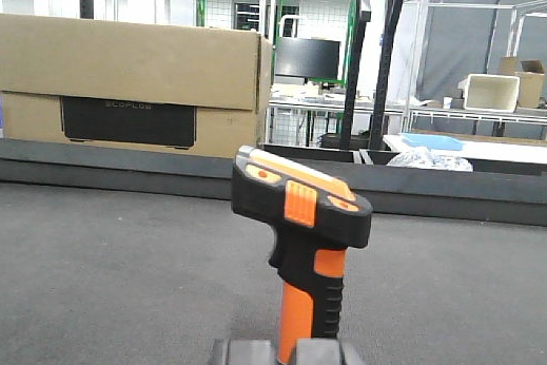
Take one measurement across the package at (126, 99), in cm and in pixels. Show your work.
True size ≈ 21.2 cm
Opposite edges: (123, 146), (132, 23)
Apparent size = √((132 - 123)² + (146 - 23)²) = 123 px
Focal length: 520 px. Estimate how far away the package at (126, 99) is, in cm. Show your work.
Distance = focal length × true size / apparent size = 520 × 21.2 / 123 = 89.6 cm
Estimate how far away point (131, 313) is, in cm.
50.3
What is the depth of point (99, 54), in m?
0.910
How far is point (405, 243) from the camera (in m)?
0.771
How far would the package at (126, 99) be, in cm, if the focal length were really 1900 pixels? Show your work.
Distance = focal length × true size / apparent size = 1900 × 21.2 / 123 = 327.5 cm
